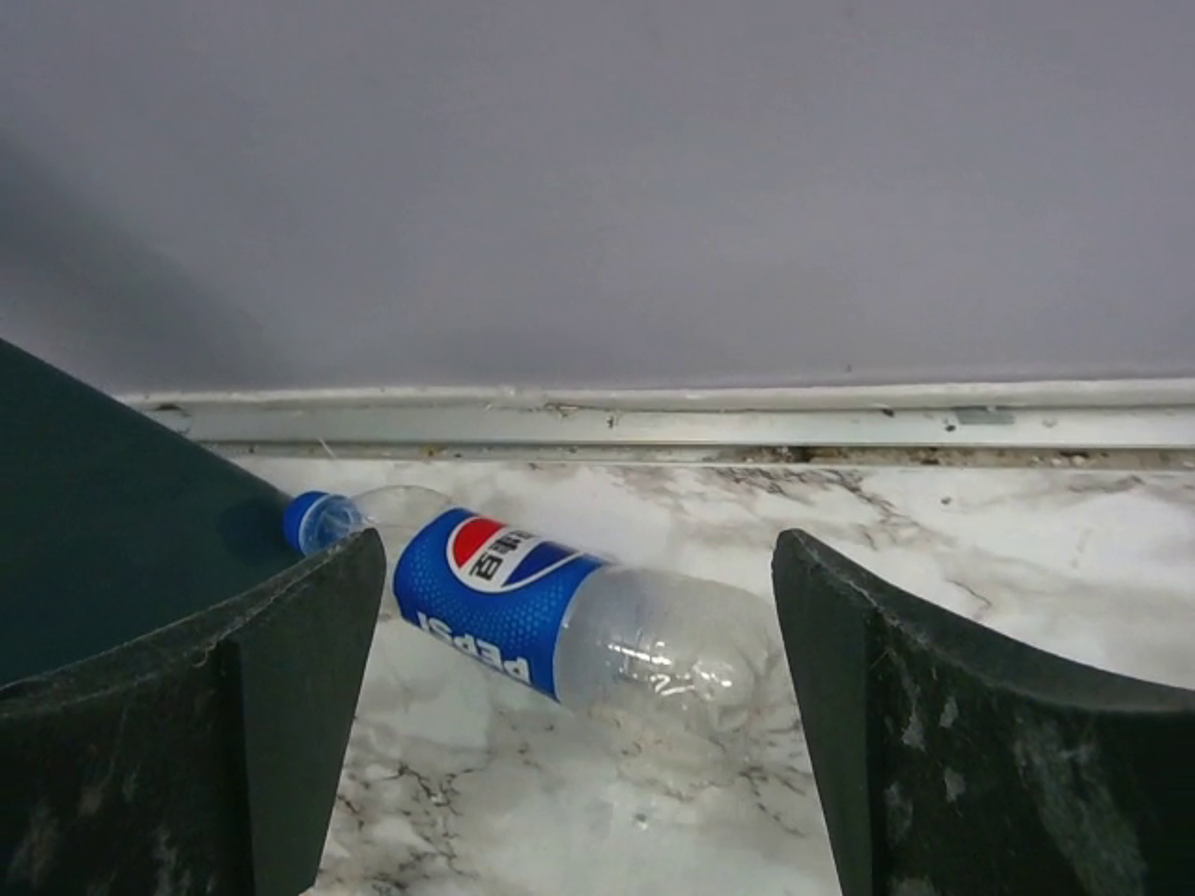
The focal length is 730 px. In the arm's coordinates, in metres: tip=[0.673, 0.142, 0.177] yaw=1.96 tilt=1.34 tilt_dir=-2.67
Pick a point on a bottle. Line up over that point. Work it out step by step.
Bottle: at (665, 658)
Going straight down, the gripper lands at: (705, 648)
Gap right in the picture ≈ -0.014 m
Gap up in the picture ≈ -0.002 m
Picture right, in the arm's axes = (cos(yaw), sin(yaw)) = (cos(1.96), sin(1.96)) = (-0.379, 0.925)
Picture up, in the arm's axes = (-sin(yaw), cos(yaw)) = (-0.925, -0.379)
Move = gap right · picture right + gap up · picture up = -0.014 · (-0.379, 0.925) + (-0.002) · (-0.925, -0.379) = (0.007, -0.012) m
Goal = tip + move = (0.673, 0.142) + (0.007, -0.012) = (0.680, 0.130) m
Length of the move = √(0.007² + (-0.012)²) = 0.014 m
Lined up to begin with (within 0.02 m)? 0.014 < 0.02, so yes
